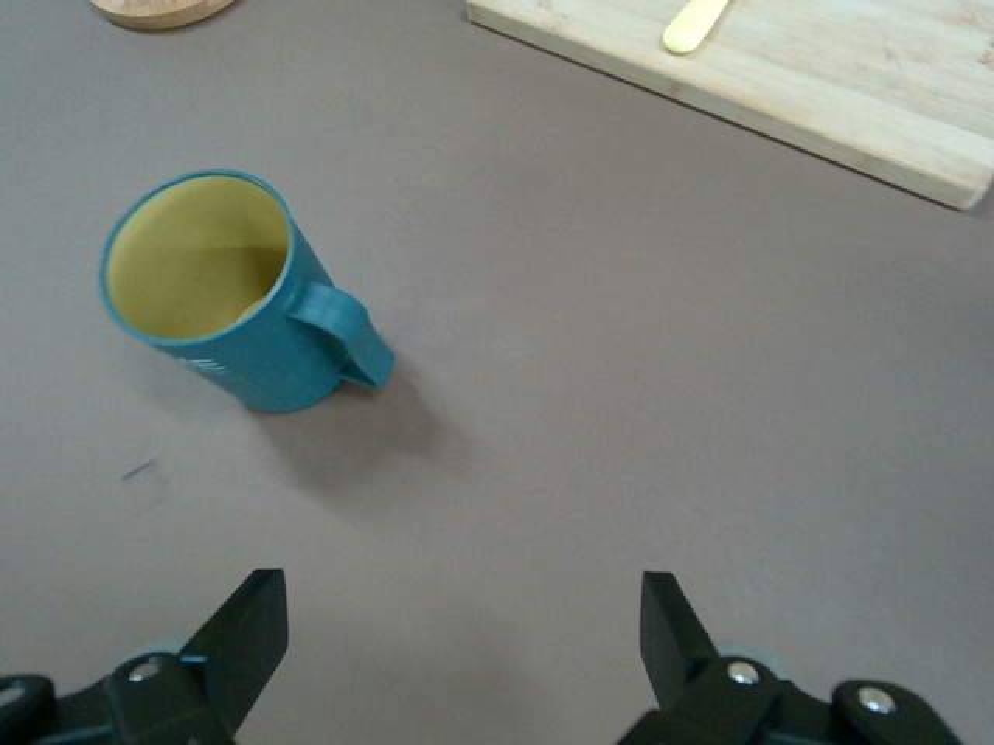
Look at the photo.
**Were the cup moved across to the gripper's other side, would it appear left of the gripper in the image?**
No

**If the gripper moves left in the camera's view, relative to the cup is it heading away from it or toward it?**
Toward it

